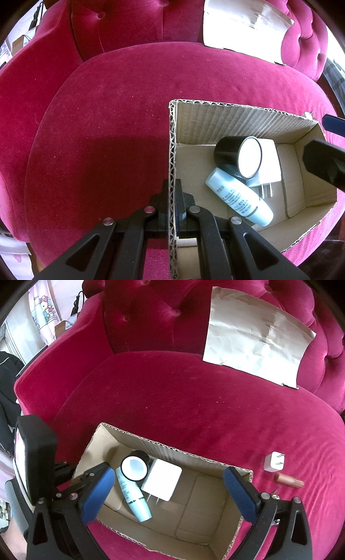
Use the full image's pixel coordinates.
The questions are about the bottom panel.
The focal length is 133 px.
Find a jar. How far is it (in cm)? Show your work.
Position in the image: (134, 468)
Endpoints: (120, 462), (148, 468)
Apparent size = √((148 − 120)² + (468 − 462)²) = 29 px
Actual size ≈ 3.7 cm
Distance = focal length × actual size ÷ apparent size = 133 × 3.7 ÷ 29 = 17.0 cm
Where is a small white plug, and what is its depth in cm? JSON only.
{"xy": [274, 462], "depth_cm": 15.3}
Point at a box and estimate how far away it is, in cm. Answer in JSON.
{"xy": [172, 450], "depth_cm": 14.6}
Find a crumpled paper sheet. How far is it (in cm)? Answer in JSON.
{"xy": [256, 344], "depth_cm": 24.7}
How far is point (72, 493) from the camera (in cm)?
6.1
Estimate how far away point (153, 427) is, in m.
0.236
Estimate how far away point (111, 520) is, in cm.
12.5
